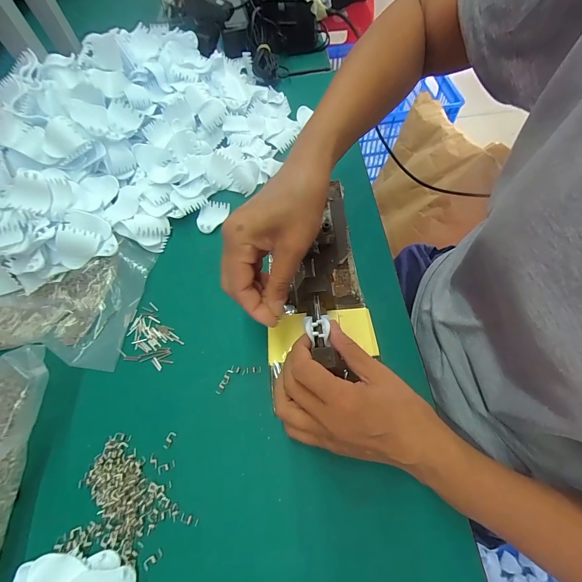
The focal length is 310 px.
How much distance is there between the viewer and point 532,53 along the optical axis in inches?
9.44

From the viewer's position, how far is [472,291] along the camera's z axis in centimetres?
32.0

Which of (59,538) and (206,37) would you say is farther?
(206,37)

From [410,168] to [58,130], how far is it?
26.84 inches

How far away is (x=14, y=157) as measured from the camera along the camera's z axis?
1.194 feet

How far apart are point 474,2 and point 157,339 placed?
0.409m

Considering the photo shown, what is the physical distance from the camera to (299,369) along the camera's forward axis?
0.239m

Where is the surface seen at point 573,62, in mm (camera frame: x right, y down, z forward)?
(183, -148, 199)

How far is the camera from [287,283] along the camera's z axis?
0.818 feet

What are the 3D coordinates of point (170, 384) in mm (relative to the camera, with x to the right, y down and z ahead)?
(-122, 94, 310)

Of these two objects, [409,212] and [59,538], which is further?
[409,212]

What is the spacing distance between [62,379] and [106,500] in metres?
0.126

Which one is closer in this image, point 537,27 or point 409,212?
point 537,27

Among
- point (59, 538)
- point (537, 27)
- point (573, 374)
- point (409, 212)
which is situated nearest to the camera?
point (573, 374)

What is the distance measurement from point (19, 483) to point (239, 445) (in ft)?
0.647

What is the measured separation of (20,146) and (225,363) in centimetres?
34.0

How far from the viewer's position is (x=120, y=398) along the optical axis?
30.6cm

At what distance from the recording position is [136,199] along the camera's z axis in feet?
1.264

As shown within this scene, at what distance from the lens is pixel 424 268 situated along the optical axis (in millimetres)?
484

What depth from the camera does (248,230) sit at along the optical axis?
0.223 metres

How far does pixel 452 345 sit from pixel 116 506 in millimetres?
366

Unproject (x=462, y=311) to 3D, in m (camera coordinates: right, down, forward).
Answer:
(0.193, 0.024, 0.346)

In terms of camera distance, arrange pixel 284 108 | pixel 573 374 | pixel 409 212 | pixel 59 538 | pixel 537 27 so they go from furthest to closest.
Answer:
pixel 409 212 → pixel 284 108 → pixel 59 538 → pixel 537 27 → pixel 573 374
